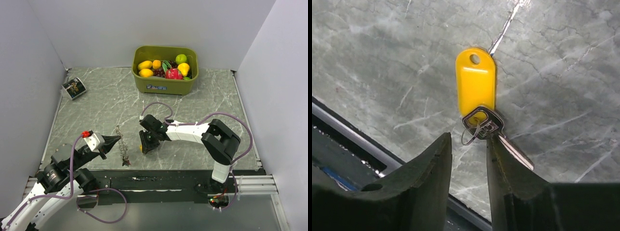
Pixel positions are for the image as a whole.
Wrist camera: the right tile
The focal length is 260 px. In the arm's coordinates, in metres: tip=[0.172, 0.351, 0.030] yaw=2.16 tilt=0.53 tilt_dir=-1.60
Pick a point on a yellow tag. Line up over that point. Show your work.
Yellow tag: at (475, 84)
Spot straight below the gripper: (474, 131)
Offset right in the image ≈ -0.001 m
Offset up in the image ≈ 0.029 m
Image right, in the arm's axes = (cos(yaw), sin(yaw)) = (cos(2.16), sin(2.16)) = (-0.556, 0.831)
Image up, in the arm's axes = (-sin(yaw), cos(yaw)) = (-0.831, -0.556)
Move = offset right * image right + offset up * image up = -0.001 * (-0.556, 0.831) + 0.029 * (-0.831, -0.556) = (-0.024, -0.017) m
Goal = tip + move = (0.172, 0.351) + (-0.024, -0.017) = (0.148, 0.334) m
Length of the move = sqrt((-0.024)^2 + (-0.017)^2) = 0.029 m
Lined up already (within 0.02 m)? 0.029 >= 0.02, so no
